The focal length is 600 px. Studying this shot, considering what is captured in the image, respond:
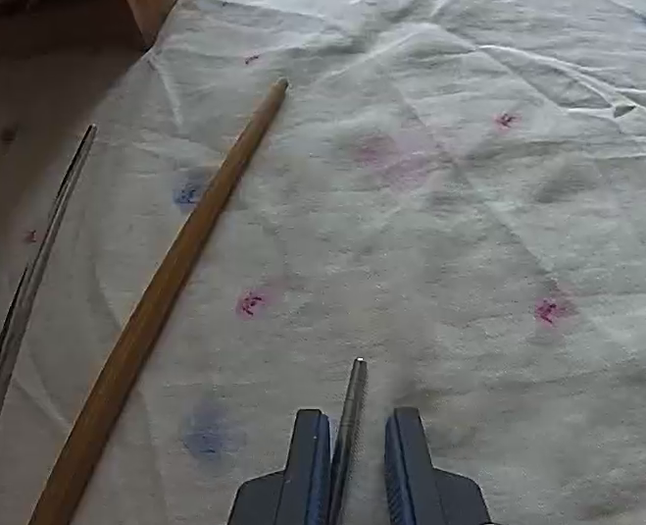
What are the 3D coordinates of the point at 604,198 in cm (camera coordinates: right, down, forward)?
(7.5, -1.7, 14.9)

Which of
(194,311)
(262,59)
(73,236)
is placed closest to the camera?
(194,311)

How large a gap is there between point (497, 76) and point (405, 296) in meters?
0.09

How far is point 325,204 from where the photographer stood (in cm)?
16.5

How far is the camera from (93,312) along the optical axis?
0.16 m

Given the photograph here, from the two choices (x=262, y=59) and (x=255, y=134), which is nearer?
(x=255, y=134)

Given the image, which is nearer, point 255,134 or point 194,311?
point 194,311

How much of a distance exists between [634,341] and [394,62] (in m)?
0.12

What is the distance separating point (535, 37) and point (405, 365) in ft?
0.41

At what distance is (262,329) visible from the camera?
148mm

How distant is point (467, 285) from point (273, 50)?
117 mm

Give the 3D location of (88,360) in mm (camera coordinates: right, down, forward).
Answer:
(-63, 26, 152)

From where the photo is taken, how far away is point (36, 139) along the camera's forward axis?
20.8cm

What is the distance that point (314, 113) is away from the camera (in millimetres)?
186

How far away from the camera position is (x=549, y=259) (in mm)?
143

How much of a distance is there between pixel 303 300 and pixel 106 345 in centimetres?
5.5

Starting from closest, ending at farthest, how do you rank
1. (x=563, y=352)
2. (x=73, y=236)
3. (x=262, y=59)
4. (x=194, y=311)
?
(x=563, y=352) < (x=194, y=311) < (x=73, y=236) < (x=262, y=59)

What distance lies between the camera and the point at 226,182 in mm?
175

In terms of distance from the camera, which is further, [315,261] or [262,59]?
[262,59]

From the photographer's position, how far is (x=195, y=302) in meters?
0.16

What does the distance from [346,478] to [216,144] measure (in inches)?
4.37

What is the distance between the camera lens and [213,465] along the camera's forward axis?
0.430 feet

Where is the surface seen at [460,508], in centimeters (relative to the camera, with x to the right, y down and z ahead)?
(2.2, 4.0, 9.0)
